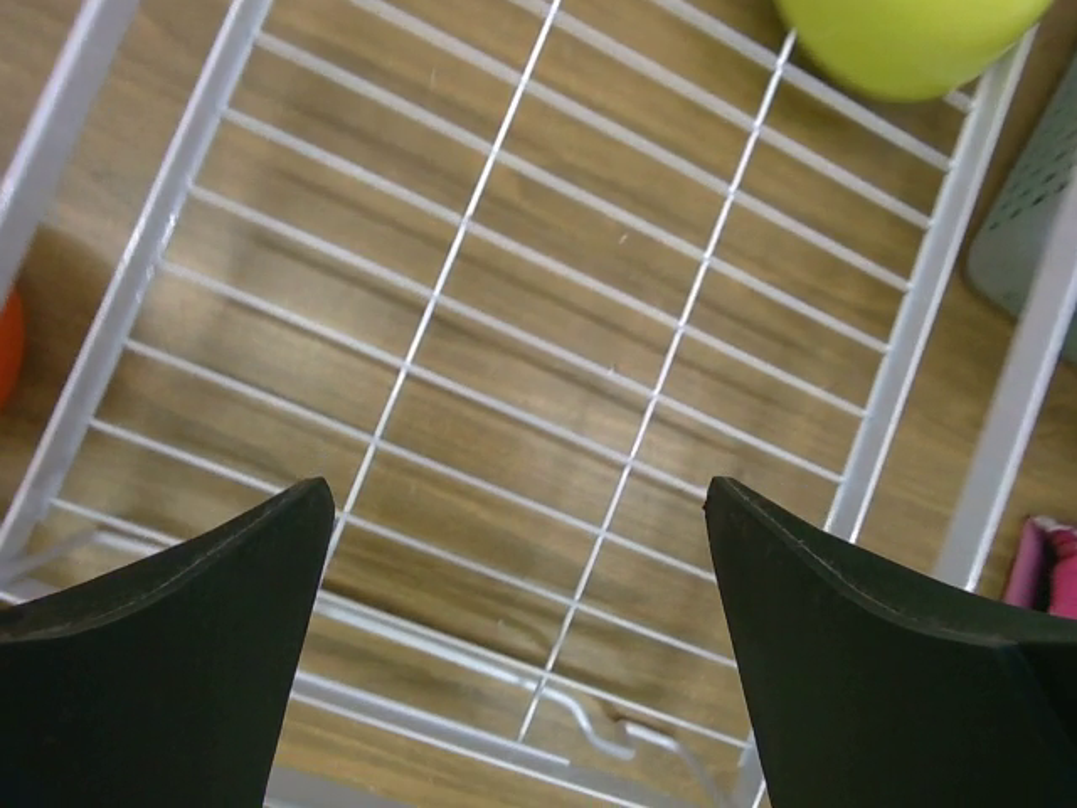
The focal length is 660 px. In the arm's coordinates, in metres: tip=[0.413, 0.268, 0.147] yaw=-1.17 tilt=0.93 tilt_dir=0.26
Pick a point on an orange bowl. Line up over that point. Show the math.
Orange bowl: at (12, 332)
Going straight down, the gripper lands at: (473, 470)
Offset right in the image ≈ -0.150 m
Offset up in the image ≈ 0.048 m
Image right, in the arm's axes = (cos(yaw), sin(yaw)) = (cos(-1.17), sin(-1.17)) = (0.390, -0.921)
Image up, in the arm's axes = (-sin(yaw), cos(yaw)) = (0.921, 0.390)
Move = offset right · image right + offset up · image up = -0.150 · (0.390, -0.921) + 0.048 · (0.921, 0.390) = (-0.014, 0.157) m
Target = tip + move = (0.413, 0.268) + (-0.014, 0.157) = (0.399, 0.425) m
Distance to move = √((-0.014)² + 0.157²) = 0.158 m
Lined up before the move (within 0.02 m)? 0.158 ≥ 0.02, so no
